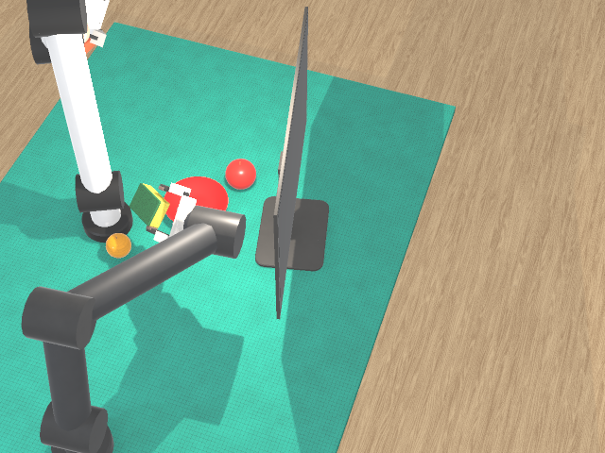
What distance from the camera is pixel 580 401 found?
2.857 m

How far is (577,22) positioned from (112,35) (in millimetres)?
2080

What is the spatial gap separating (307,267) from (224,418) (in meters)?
0.438

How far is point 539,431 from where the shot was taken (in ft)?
9.172

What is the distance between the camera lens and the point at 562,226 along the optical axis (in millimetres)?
3264

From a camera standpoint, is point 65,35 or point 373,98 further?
point 373,98

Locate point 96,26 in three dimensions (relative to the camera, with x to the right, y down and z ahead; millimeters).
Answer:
(-504, -491, 2280)

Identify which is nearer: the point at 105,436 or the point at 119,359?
the point at 105,436

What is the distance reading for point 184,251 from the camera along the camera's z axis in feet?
6.190

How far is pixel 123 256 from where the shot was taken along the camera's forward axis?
7.484 feet

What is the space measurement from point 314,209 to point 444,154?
1.209 meters

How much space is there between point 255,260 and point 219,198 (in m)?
0.213

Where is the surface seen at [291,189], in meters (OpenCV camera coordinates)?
(-0.025, -0.085, 2.106)

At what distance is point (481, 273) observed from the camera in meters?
3.141

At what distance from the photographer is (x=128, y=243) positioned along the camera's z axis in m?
2.275

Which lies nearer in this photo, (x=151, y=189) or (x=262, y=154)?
(x=151, y=189)

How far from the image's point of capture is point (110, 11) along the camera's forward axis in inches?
154.88
